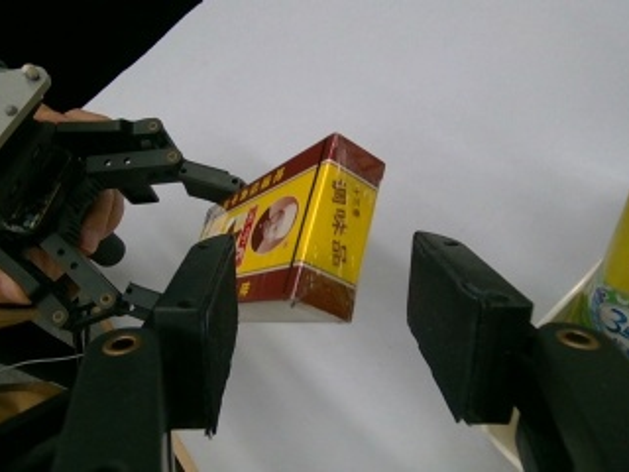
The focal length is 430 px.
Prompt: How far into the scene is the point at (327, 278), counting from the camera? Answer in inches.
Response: Somewhere near 5.4in.

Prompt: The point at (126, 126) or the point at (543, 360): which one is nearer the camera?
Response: The point at (543, 360), I think.

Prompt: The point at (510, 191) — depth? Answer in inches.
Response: That's 12.4in.

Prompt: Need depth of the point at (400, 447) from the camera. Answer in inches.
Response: The camera is 10.3in from the point at (400, 447).

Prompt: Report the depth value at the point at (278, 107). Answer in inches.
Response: It's roughly 16.7in from the lens.

